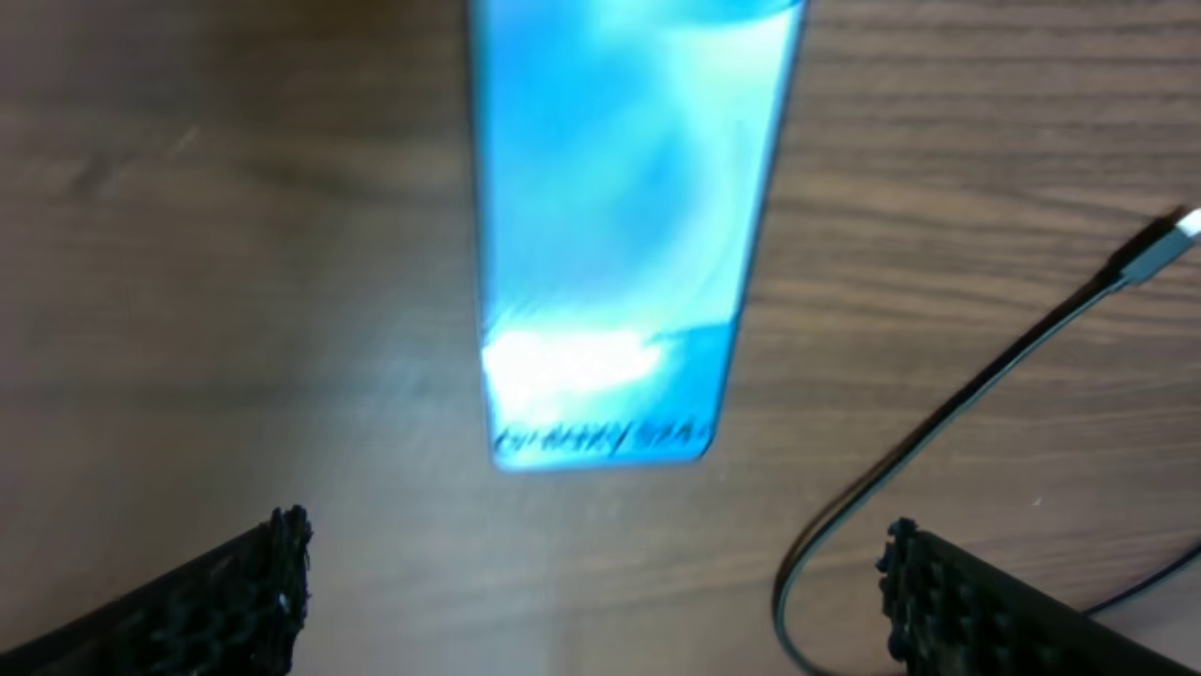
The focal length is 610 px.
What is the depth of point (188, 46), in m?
0.132
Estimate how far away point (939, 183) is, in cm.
17.8
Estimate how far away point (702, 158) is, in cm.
15.4
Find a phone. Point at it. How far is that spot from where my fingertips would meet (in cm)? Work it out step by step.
Where the fingertips would meet: pixel (596, 554), depth: about 9.5 cm
Phone: pixel (627, 87), depth: about 14.1 cm
Ahead = object depth - fingertip depth = 14.1 - 9.5 = 4.6 cm
Right of the fingertips: about 0.7 cm
Down from the fingertips: about -9.2 cm
Total distance = sqrt(ahead^2 + right^2 + down^2) = sqrt(4.6^2 + 0.7^2 + (-9.2)^2) = 10.3 cm
